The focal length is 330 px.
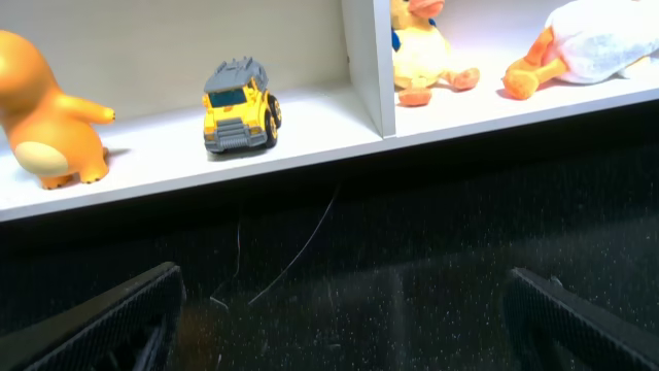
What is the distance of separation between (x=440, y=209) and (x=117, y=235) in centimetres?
37.9

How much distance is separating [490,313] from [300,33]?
1.229 feet

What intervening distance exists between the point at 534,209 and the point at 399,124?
0.549ft

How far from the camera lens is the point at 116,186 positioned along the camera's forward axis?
304mm

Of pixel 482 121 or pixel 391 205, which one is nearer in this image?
pixel 482 121

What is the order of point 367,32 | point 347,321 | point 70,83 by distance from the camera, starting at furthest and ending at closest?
point 70,83 > point 367,32 > point 347,321

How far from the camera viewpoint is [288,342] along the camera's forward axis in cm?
25.4

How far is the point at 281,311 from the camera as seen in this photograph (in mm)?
279

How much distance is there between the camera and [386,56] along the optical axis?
277 millimetres

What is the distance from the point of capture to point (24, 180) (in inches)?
13.64

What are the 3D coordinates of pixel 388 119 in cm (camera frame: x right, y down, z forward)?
(6.0, -6.0, 29.9)

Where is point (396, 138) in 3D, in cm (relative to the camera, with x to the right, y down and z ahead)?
(6.8, -4.3, 30.1)

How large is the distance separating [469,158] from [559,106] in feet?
0.484

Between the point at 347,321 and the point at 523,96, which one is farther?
the point at 523,96

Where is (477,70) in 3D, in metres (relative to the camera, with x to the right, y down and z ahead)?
(0.160, -0.119, 0.341)

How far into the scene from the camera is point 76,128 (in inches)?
11.92

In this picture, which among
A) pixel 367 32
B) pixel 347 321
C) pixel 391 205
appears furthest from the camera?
pixel 391 205

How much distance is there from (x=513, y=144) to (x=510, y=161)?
0.044 metres

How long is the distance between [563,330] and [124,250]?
41.3cm

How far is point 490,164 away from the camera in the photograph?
41.6 centimetres

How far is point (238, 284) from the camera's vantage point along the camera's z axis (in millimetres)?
310

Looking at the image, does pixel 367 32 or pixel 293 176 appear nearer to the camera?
pixel 367 32

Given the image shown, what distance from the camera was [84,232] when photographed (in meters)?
0.416
